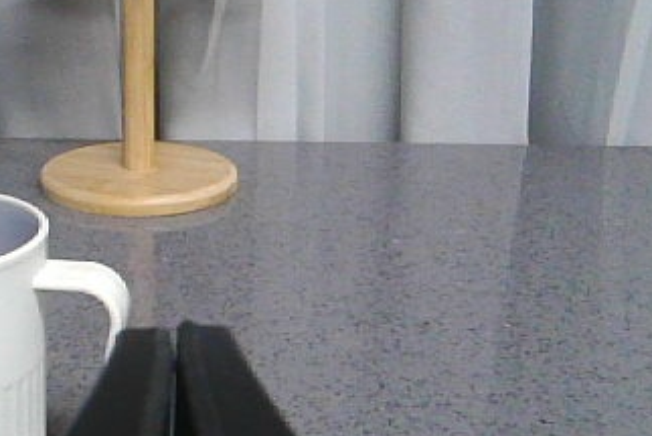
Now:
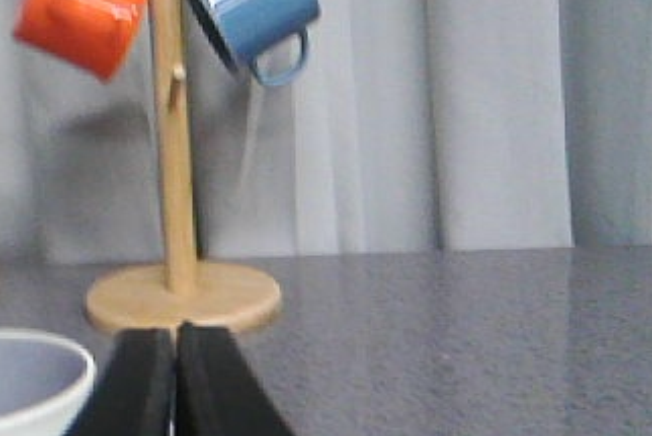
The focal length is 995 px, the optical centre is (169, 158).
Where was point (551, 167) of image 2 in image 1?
[514, 65]
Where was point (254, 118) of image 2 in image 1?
[222, 0]
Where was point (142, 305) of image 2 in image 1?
[98, 180]
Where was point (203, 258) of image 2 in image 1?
[161, 138]
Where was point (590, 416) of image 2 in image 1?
[532, 303]
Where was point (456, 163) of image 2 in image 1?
[421, 56]
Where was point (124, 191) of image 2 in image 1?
[84, 69]
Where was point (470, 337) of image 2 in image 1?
[422, 226]
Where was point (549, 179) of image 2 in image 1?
[511, 77]
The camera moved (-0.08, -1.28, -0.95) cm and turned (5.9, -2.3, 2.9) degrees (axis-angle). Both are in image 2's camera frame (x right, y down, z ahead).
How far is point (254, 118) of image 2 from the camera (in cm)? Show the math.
In image 1: (222, 0)
Lens distortion: small
Without the rotation = (222, 0) rotated by (-5.9, 2.3, -2.9) degrees = (256, 100)
Parallax in y = 100 - 118 = -18 px
Pixels from centre = 100 - 158 = -58 px
Depth = (focal length * move down - pixels from centre * move ahead) / parallax = (995 * (-1.28) - (-58) * (-0.95)) / (-18) = (-1273.6 - 55.1) / (-18) = -1328.7 / (-18) = 73.8 cm
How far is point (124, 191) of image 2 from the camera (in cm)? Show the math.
In image 1: (84, 69)
Lens distortion: small
Without the rotation = (84, 69) rotated by (-5.9, 2.3, -2.9) degrees = (123, 175)
Parallax in y = 175 - 191 = -16 px
Pixels from centre = 175 - 158 = 17 px
Depth = (focal length * move down - pixels from centre * move ahead) / parallax = (995 * (-1.28) - 17 * (-0.95)) / (-16) = (-1273.6 - (-16.15)) / (-16) = -1257.45 / (-16) = 78.6 cm
